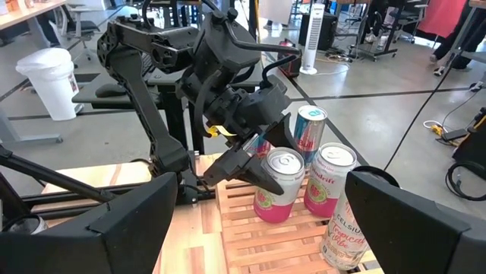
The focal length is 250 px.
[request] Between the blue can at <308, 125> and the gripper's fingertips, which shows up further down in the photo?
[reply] The gripper's fingertips are further down in the photo.
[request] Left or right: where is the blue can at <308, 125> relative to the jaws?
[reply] Should be right.
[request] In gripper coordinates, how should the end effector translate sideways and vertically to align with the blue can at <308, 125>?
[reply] You'd move 4.4 inches to the right and 3.1 inches down.
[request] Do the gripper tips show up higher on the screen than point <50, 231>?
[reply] Yes.
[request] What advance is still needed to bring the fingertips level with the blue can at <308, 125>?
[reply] 12.8 inches in the pointing direction.
